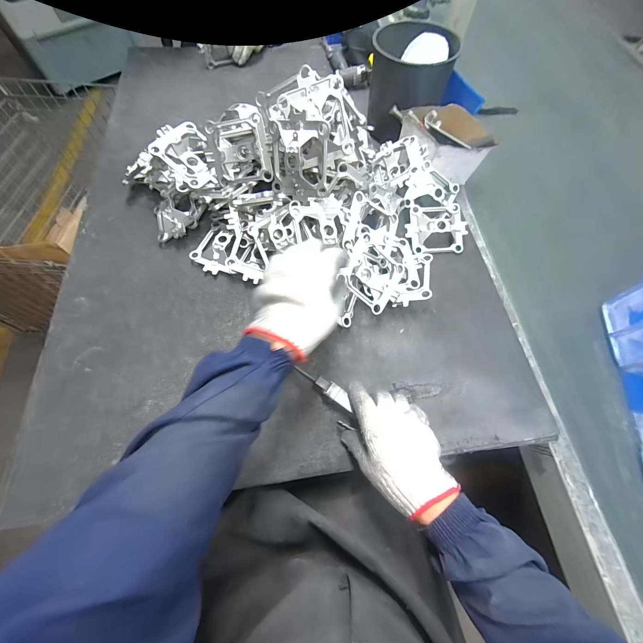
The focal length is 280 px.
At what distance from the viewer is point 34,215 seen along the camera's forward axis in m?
1.081

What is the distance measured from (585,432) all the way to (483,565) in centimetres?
31.3

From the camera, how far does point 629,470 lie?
0.409 meters

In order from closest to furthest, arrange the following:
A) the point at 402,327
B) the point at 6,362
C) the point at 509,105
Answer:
1. the point at 402,327
2. the point at 509,105
3. the point at 6,362

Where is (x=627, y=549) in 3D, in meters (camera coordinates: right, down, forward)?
(0.397, 0.296, 0.370)

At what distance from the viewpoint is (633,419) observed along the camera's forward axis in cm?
43.7

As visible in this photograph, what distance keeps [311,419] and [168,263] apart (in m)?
0.385

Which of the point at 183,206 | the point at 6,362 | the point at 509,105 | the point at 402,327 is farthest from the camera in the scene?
the point at 6,362

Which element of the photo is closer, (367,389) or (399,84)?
(367,389)

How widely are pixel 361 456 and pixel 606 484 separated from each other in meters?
0.359

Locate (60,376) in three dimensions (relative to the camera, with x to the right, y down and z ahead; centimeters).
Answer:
(-40.7, 8.6, 44.4)

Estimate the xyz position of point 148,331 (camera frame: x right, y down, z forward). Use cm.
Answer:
(-29.1, 1.8, 48.0)

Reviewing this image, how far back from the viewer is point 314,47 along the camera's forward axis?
795mm

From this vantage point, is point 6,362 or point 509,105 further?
point 6,362

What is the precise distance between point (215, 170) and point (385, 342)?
422 mm

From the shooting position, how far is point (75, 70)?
1.451 m

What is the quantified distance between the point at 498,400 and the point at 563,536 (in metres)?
0.202

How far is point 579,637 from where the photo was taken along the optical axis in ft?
0.744

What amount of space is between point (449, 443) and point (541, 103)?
840mm

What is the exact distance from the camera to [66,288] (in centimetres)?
49.2

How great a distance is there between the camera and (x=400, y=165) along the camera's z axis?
0.613 meters

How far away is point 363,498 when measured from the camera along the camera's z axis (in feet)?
1.387
